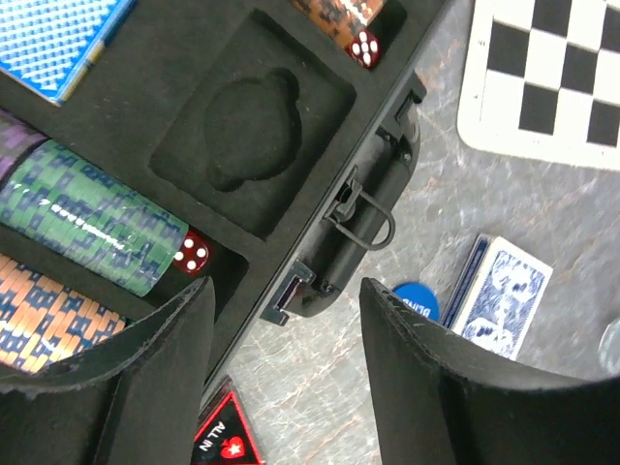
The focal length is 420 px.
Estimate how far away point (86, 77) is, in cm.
17.5
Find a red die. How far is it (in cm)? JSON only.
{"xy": [193, 254], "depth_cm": 20.3}
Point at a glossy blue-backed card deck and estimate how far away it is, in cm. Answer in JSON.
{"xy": [39, 38], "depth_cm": 16.1}
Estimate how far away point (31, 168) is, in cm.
15.8
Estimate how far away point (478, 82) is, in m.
0.30
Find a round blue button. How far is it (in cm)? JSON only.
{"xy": [413, 293], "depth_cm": 30.0}
